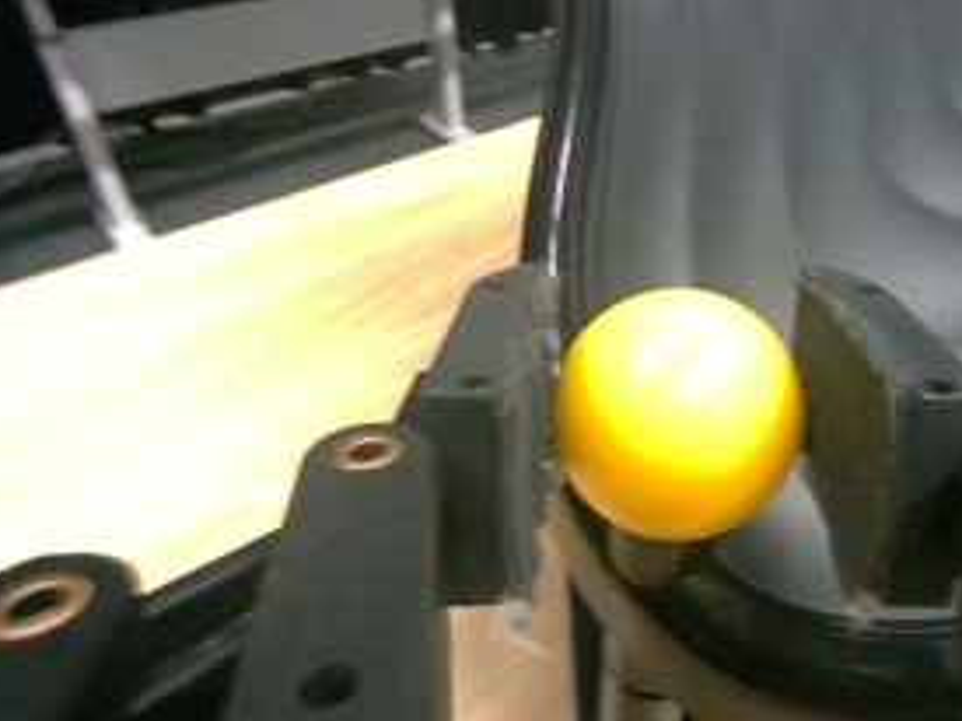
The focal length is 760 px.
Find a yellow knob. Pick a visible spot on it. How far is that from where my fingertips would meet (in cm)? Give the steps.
Where the fingertips would meet: at (671, 348), depth: about 11.2 cm
Yellow knob: at (680, 411), depth: about 8.7 cm
Ahead = object depth - fingertip depth = 8.7 - 11.2 = -2.5 cm
Right of the fingertips: about -0.1 cm
Down from the fingertips: about 0.6 cm
Distance = sqrt(ahead^2 + right^2 + down^2) = sqrt((-2.5)^2 + (-0.1)^2 + 0.6^2) = 2.6 cm
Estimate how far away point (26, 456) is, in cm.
26.6
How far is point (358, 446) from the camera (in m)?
0.072
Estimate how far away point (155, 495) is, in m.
0.252
